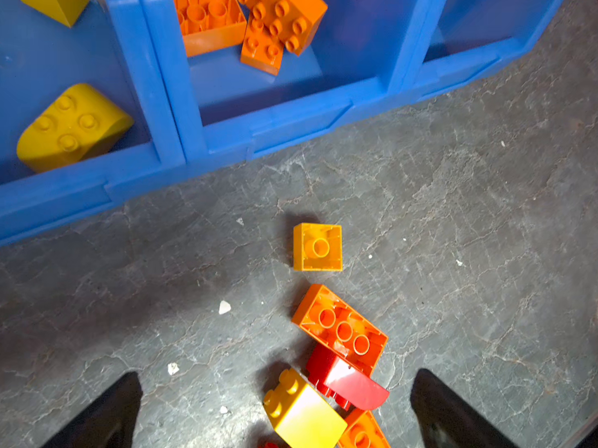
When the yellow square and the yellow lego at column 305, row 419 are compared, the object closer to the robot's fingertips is the yellow lego.
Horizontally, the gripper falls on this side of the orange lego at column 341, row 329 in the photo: left
